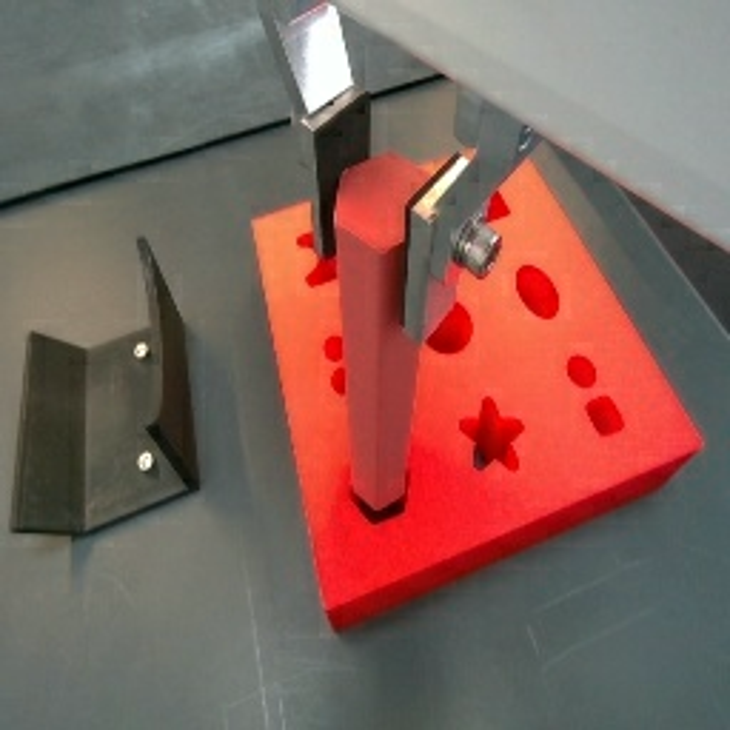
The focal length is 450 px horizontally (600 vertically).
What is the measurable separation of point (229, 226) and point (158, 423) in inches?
8.00

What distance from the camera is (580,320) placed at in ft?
0.967

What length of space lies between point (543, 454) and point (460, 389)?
2.19 inches

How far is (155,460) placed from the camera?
31.4 cm

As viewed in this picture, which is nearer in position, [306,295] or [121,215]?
[306,295]

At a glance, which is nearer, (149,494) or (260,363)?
(149,494)

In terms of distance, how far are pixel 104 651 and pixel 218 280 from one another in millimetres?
225

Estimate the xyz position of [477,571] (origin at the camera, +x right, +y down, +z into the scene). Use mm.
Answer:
(76, 98, 279)

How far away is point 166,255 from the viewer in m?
0.405

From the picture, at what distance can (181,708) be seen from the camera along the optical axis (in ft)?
0.834

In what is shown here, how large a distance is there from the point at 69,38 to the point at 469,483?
1.561 feet

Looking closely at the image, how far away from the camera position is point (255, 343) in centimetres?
35.9

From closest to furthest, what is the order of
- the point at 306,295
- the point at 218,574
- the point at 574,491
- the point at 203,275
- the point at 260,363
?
1. the point at 574,491
2. the point at 218,574
3. the point at 306,295
4. the point at 260,363
5. the point at 203,275

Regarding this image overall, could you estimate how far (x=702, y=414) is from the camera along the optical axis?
12.48 inches

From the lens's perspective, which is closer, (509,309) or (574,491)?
(574,491)

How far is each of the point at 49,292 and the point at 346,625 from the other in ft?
1.112

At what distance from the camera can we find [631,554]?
0.916 ft

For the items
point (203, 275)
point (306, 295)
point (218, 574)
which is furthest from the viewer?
point (203, 275)

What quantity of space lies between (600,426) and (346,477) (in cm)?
16.5

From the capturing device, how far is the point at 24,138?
0.433 meters

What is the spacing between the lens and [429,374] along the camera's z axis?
0.928 ft

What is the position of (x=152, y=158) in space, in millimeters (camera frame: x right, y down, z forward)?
(-212, -161, 457)

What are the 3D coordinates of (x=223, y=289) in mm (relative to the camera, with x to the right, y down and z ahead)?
(-115, -49, 385)
